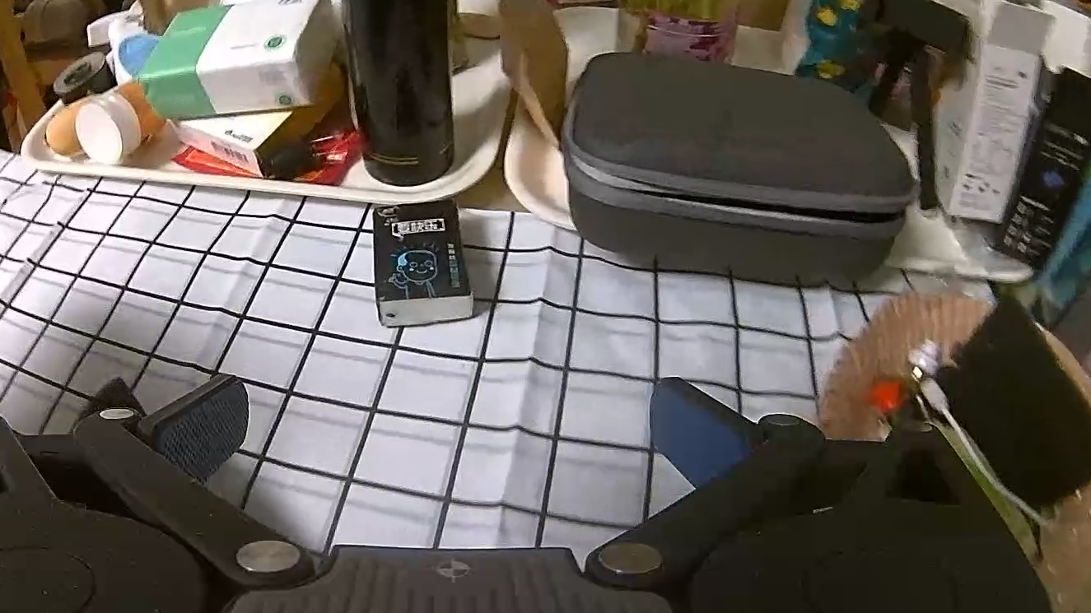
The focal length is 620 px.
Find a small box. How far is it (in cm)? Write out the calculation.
Pixel: (421, 268)
Endpoints: (374, 267), (465, 260)
Apparent size = sqrt((465 - 374)^2 + (267 - 260)^2) = 91 px
Actual size ≈ 5.0 cm
Distance = focal length * actual size / apparent size = 620 * 5.0 / 91 = 34.1 cm
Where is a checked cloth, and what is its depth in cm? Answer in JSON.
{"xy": [263, 286], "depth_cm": 36.5}
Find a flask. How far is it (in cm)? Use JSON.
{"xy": [391, 6], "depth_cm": 33.4}
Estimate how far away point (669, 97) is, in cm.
35.3
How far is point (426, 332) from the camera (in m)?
0.338
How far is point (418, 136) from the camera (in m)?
0.398
